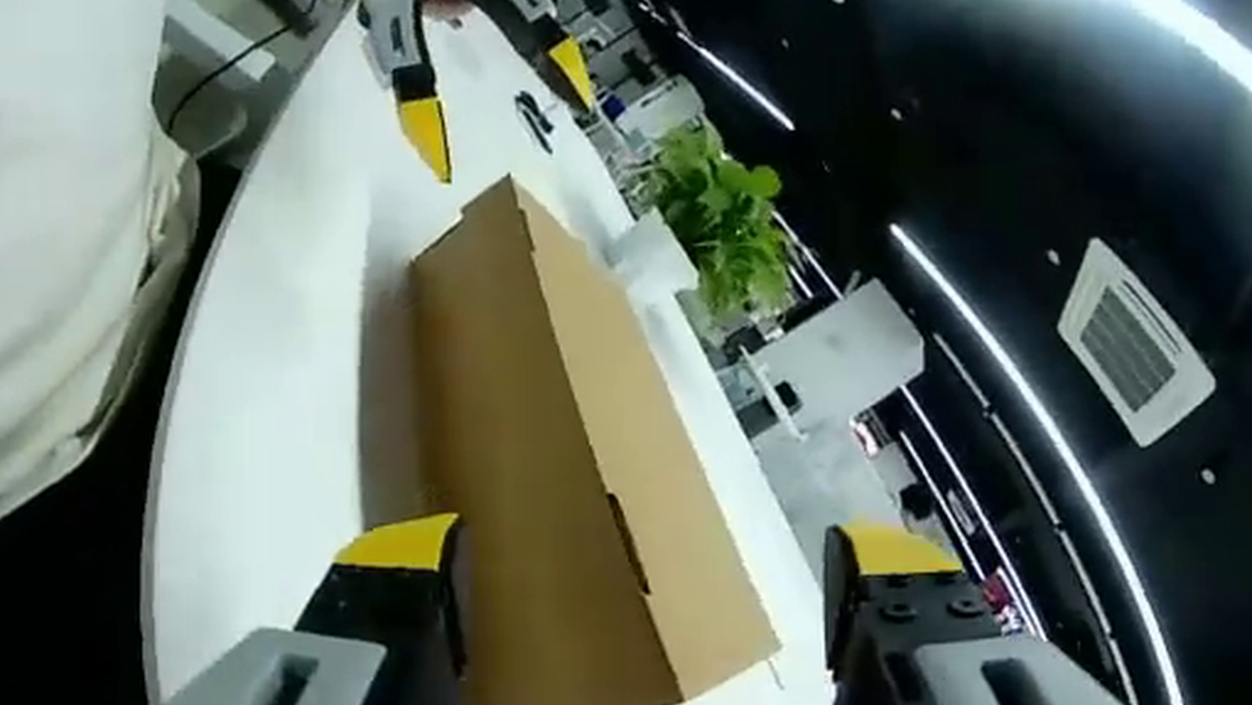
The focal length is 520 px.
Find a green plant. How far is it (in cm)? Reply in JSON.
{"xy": [713, 200], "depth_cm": 82.6}
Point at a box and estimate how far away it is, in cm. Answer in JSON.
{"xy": [614, 600], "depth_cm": 15.6}
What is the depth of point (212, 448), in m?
0.129
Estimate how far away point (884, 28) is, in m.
2.596
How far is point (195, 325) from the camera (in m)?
0.146
